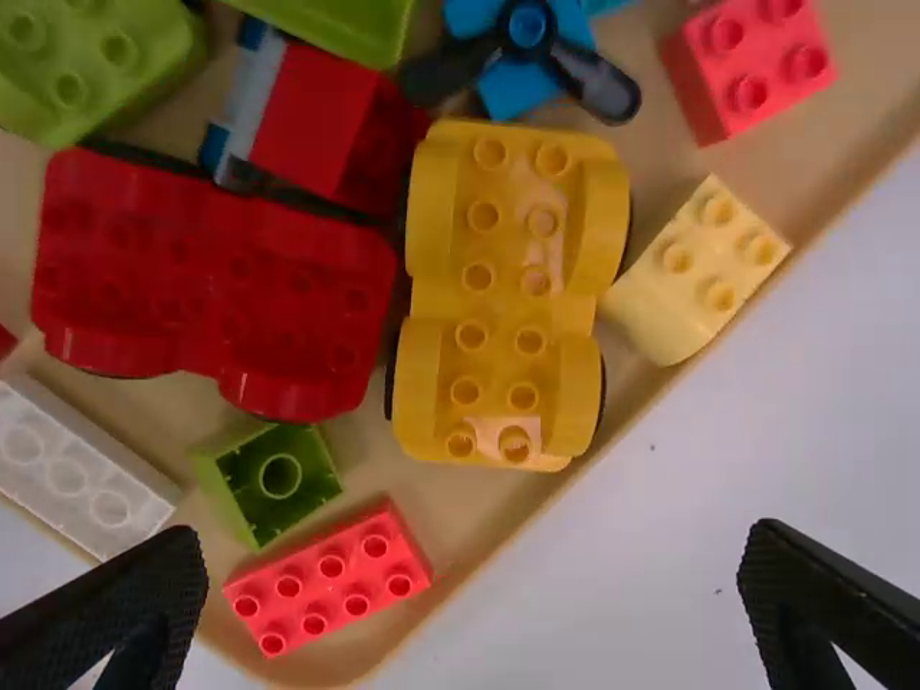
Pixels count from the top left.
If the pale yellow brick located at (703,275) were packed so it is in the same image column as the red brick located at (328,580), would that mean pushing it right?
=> No
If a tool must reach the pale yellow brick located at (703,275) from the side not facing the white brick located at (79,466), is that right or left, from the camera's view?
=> Right
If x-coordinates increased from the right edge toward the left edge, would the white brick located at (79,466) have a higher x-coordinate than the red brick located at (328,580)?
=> Yes
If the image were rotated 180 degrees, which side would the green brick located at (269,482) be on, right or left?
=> Right
